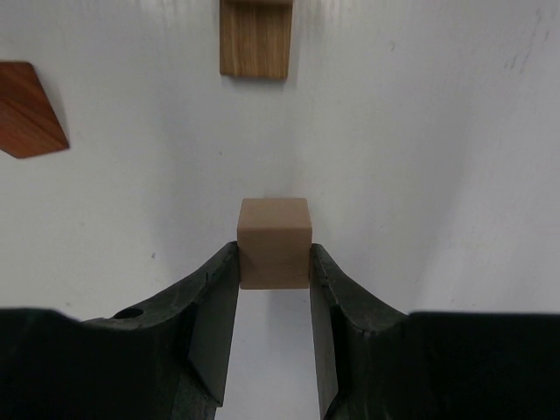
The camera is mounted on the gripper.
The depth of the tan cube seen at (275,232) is 13.6 cm.
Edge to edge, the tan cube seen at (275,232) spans 2.9 cm.
